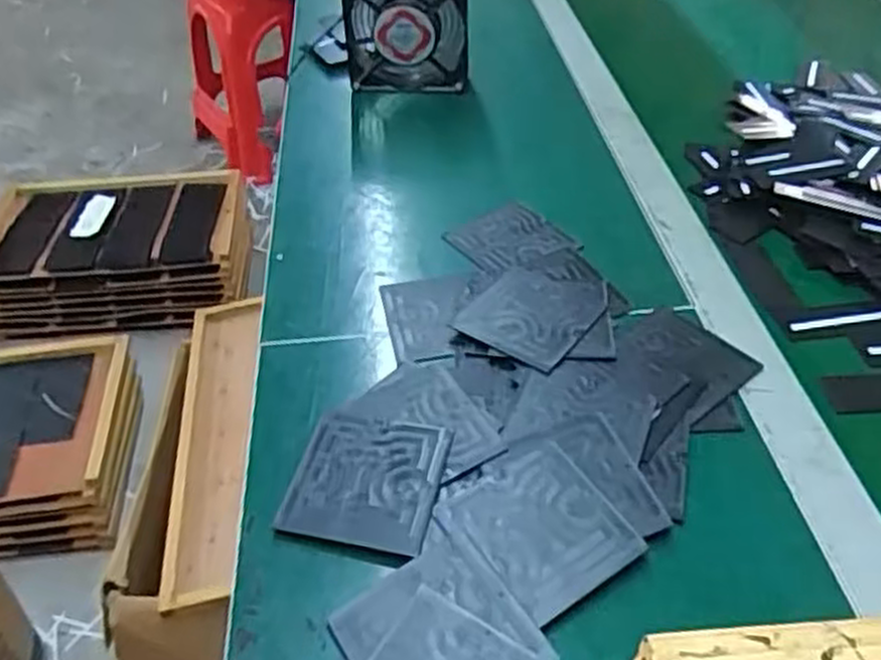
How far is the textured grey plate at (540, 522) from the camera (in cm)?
41.9
